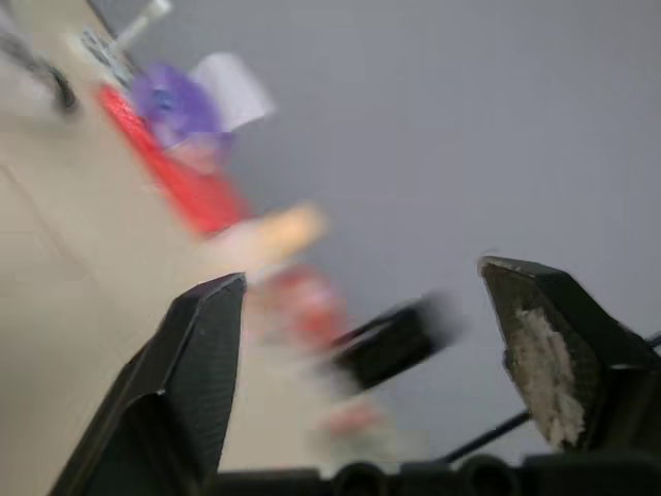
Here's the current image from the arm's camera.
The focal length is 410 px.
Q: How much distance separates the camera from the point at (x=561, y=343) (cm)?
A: Its depth is about 6.9 cm.
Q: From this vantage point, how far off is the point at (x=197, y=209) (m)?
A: The point at (x=197, y=209) sits about 0.520 m away.
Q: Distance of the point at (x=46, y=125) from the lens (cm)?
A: It's roughly 32.9 cm from the lens.
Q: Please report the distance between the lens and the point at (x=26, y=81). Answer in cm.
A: 33.1 cm, roughly.
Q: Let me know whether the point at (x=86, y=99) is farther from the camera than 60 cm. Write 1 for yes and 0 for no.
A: 0
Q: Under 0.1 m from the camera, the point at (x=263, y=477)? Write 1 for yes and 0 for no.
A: 1
